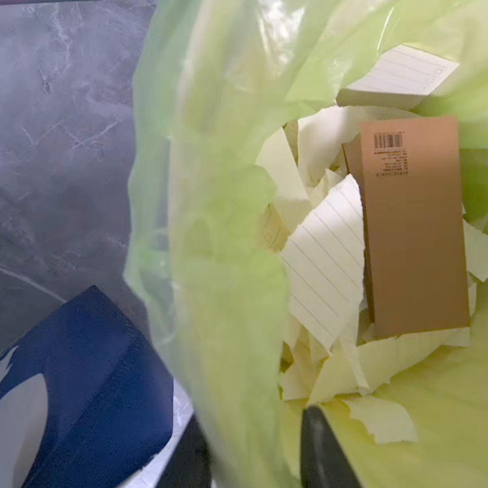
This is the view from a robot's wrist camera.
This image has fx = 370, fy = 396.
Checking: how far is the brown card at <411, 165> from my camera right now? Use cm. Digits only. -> 22.2
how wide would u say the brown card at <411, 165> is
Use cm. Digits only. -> 6.1
